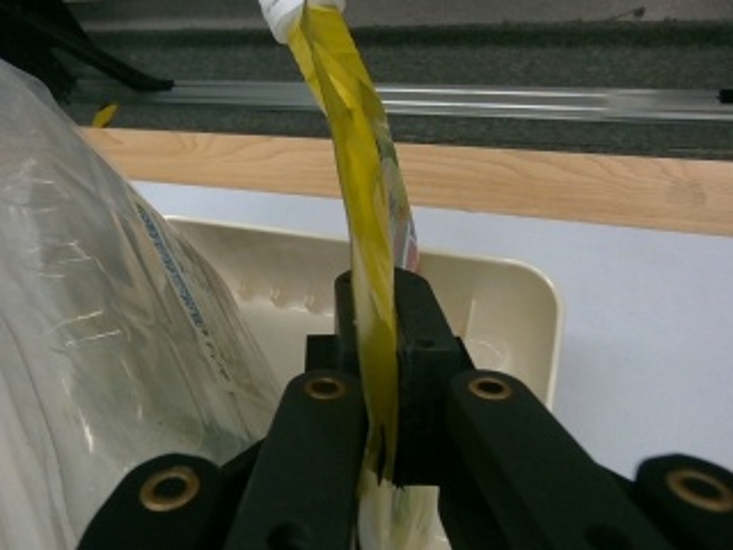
### How far away does pixel (610, 35) sit from the point where this was shot?
[A] 1.190m [B] 2.550m
[A] 1.190m

### What's the camera depth reading for the cream tray located at (514, 310)?
[A] 0.120m [B] 0.263m
[B] 0.263m

### Taking depth into account, what's the distance between pixel (122, 134) and the cream tray located at (514, 310)?
[A] 0.175m [B] 0.409m [C] 0.267m [D] 0.114m
[B] 0.409m

